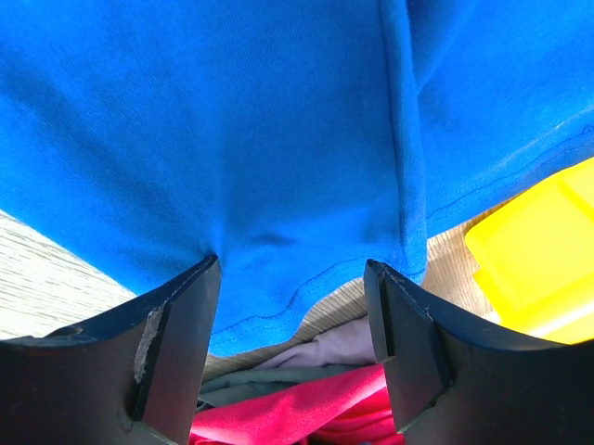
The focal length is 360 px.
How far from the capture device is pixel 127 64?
85 millimetres

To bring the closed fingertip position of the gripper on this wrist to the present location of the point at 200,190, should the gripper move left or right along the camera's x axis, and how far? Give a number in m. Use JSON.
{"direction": "left", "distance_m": 0.029}

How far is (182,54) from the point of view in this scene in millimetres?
86

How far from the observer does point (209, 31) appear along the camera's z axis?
84mm

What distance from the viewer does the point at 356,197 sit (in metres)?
0.138

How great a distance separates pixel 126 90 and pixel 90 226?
0.048 meters

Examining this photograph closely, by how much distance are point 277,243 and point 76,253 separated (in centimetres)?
7.1

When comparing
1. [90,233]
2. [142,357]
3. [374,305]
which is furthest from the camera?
[374,305]

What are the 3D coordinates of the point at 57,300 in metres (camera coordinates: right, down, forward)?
(-0.095, 0.031, 0.142)

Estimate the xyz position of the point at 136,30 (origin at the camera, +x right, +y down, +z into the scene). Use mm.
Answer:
(-36, -43, 80)

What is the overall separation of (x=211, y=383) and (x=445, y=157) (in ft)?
0.688

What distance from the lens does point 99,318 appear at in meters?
0.083

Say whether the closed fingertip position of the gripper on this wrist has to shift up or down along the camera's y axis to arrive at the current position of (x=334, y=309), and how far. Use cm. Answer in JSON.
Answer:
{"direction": "down", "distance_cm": 3.6}

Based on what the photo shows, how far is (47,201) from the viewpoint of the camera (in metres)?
0.103

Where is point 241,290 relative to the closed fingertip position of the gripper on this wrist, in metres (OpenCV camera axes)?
(-0.023, 0.013, 0.014)

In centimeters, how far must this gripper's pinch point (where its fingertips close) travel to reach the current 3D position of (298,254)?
1.0

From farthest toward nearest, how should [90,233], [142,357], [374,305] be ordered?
[374,305] → [90,233] → [142,357]

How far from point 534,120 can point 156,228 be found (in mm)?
141

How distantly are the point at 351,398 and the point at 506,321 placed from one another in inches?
3.40

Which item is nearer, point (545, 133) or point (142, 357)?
point (142, 357)

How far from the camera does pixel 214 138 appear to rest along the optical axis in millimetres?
106

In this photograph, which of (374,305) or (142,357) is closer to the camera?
(142,357)

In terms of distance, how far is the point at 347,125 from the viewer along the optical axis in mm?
116

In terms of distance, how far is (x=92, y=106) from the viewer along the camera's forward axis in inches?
3.53

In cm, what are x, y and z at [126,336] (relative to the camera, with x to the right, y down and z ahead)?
(-3.3, 2.2, 7.0)

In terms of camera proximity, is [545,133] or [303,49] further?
[545,133]

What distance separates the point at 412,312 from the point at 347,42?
0.073 m
